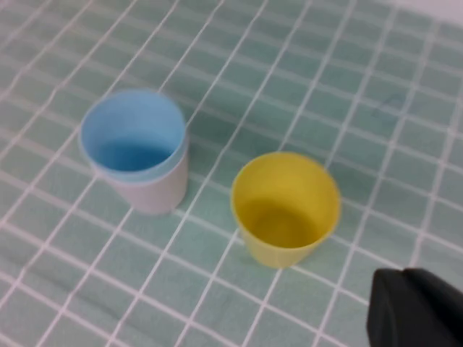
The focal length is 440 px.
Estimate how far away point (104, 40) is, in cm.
50.5
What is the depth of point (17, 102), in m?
0.460
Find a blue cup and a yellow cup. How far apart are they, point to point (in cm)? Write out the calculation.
Blue cup: pixel (134, 141), depth ≈ 35.4 cm
Yellow cup: pixel (286, 208), depth ≈ 37.9 cm
Difference in the image plane ≈ 13.9 cm
Depth difference = 37.9 - 35.4 = 2.5 cm
Total distance = sqrt(difference in the image plane^2 + depth difference^2) = sqrt(13.9^2 + 2.5^2) = 14.1 cm
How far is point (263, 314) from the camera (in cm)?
35.6
